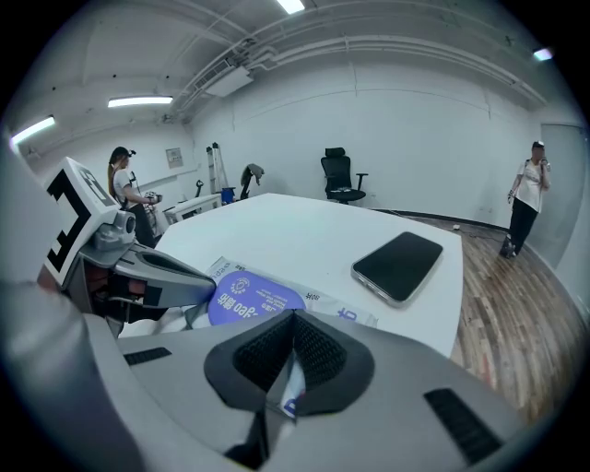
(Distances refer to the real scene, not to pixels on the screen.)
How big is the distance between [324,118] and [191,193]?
145.57 inches

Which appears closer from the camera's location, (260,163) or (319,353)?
(319,353)

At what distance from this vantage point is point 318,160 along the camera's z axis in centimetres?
220.6

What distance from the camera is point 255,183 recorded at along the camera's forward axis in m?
2.876

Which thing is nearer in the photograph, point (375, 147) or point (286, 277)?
point (286, 277)

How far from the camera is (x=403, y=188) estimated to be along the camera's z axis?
1.888 m

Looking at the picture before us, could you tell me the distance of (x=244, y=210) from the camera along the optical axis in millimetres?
533

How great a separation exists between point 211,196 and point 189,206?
29.4 centimetres

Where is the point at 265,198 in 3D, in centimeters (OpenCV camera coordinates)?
(-15.4, -21.5, 69.9)

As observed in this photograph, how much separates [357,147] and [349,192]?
30.53 inches

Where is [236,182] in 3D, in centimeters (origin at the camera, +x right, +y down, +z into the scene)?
(-140.6, -137.9, 302.0)

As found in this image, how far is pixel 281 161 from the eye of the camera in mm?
2440

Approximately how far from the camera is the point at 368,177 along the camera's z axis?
2.045 metres

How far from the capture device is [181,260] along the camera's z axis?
25.3 cm

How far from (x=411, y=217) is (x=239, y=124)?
381.4cm

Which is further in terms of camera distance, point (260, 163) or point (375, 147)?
point (260, 163)

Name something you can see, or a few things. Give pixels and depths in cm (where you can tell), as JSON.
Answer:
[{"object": "black office chair", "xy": [340, 176], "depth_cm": 207.1}, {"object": "standing person", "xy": [525, 198]}]

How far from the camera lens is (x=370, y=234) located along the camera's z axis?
0.251 meters
